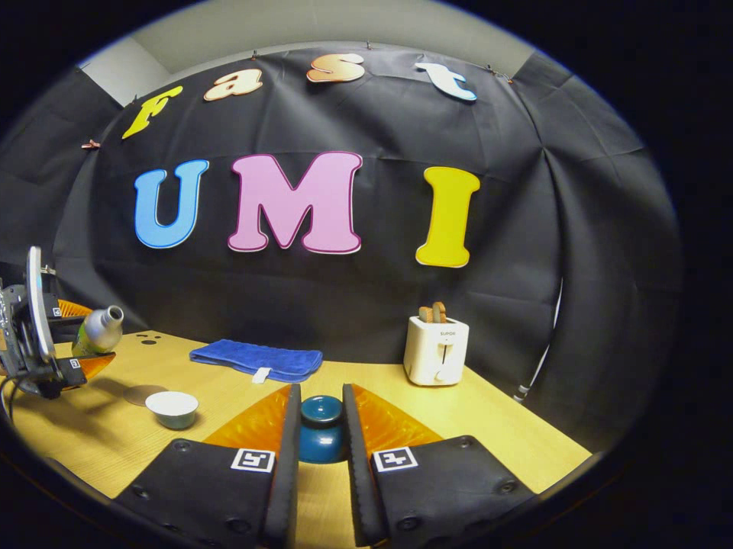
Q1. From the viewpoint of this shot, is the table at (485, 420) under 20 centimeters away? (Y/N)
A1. N

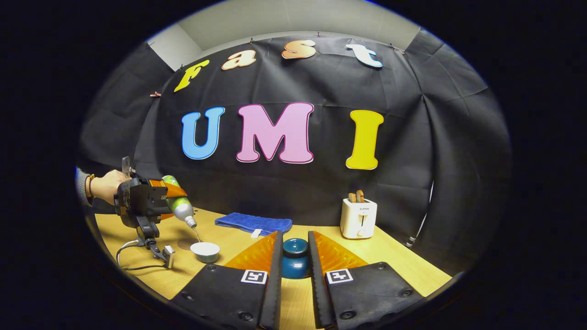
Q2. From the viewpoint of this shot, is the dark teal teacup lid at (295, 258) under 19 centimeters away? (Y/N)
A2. Y

